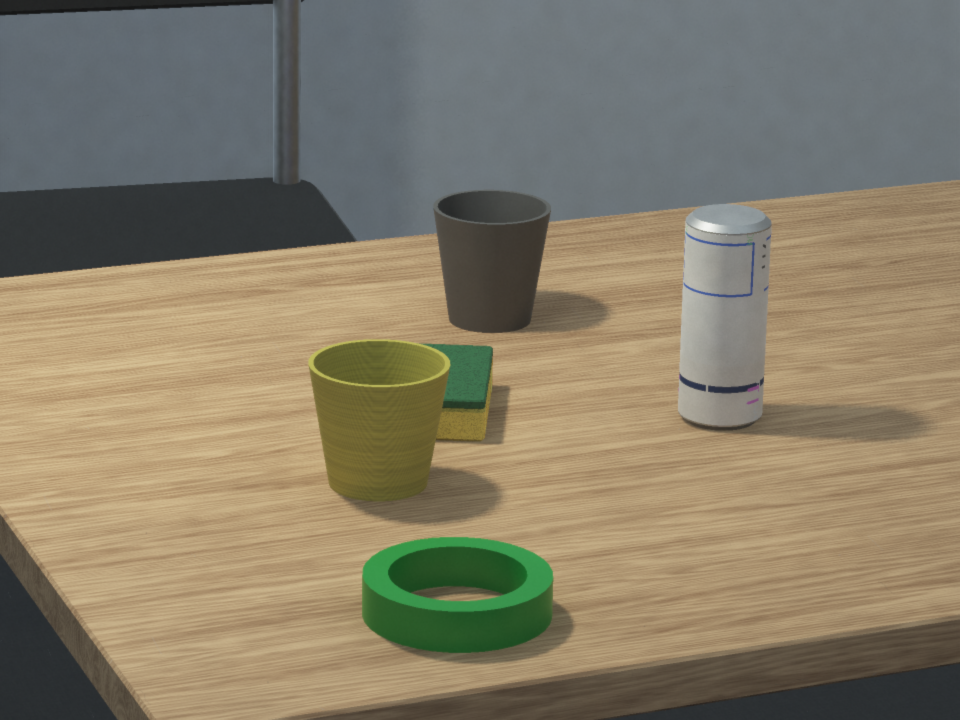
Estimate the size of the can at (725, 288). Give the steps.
Physical span ≈ 14.1 cm
Edges: (719, 430), (729, 204)
Apparent span = √((729 − 719)² + (430 − 204)²) = 226 px
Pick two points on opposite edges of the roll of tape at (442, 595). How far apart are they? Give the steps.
Physical span ≈ 10.2 cm
Edges: (362, 595), (552, 595)
Apparent span = 552 − 362 = 190 px
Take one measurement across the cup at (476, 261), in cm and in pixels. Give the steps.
Physical span ≈ 6.7 cm
Edges: (441, 261), (541, 261)
Apparent span = 541 − 441 = 100 px
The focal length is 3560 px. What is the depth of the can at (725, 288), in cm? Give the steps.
Depth = focal length × physical span ÷ apparent span = 3560 × 14.1 ÷ 226 = 222.1 cm
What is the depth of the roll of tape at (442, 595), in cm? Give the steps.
Depth = focal length × physical span ÷ apparent span = 3560 × 10.2 ÷ 190 = 191.1 cm
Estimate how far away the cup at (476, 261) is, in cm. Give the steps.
Depth = focal length × physical span ÷ apparent span = 3560 × 6.7 ÷ 100 = 238.5 cm
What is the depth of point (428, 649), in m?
1.901
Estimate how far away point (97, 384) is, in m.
2.281
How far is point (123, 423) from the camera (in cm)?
221.6
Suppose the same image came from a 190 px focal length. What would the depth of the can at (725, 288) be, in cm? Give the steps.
Depth = focal length × physical span ÷ apparent span = 190 × 14.1 ÷ 226 = 11.9 cm
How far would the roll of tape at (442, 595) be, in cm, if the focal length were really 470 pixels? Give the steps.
Depth = focal length × physical span ÷ apparent span = 470 × 10.2 ÷ 190 = 25.2 cm
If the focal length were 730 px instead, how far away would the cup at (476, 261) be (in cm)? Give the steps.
Depth = focal length × physical span ÷ apparent span = 730 × 6.7 ÷ 100 = 48.9 cm
